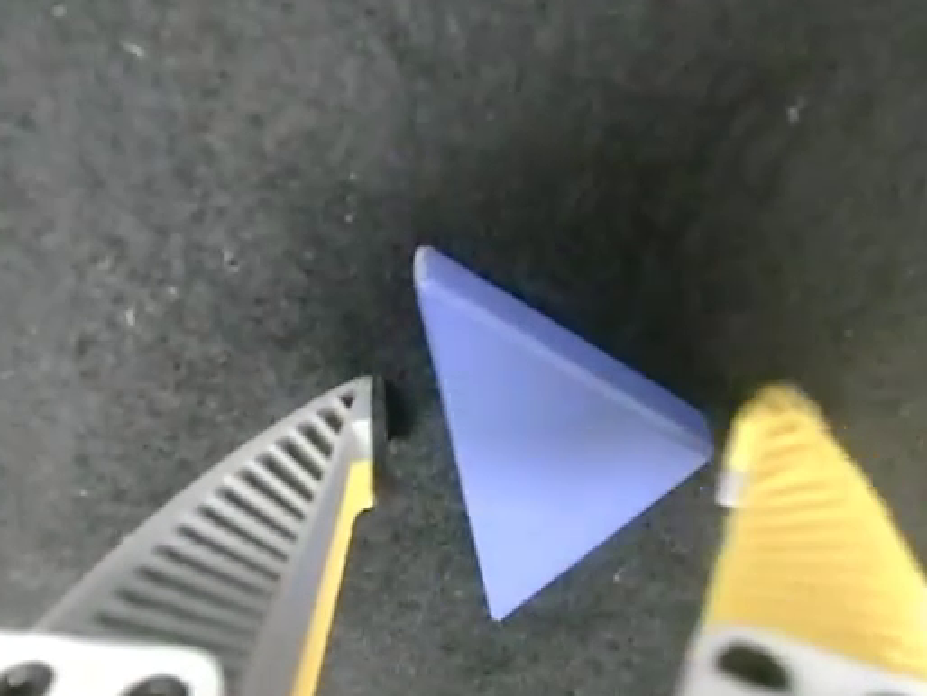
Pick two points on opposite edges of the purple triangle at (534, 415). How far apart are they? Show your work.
True size ≈ 2.8 cm
Endpoints: (450, 435), (660, 386)
Size in the image = √((660 − 450)² + (435 − 386)²) = 216 px
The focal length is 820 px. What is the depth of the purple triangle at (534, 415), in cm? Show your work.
Depth = focal length × true size / size in the image = 820 × 2.8 / 216 = 10.6 cm
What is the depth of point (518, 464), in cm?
10.9
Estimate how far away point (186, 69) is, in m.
0.086
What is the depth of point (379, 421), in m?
0.107
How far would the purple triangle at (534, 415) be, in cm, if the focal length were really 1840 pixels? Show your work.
Depth = focal length × true size / size in the image = 1840 × 2.8 / 216 = 23.9 cm
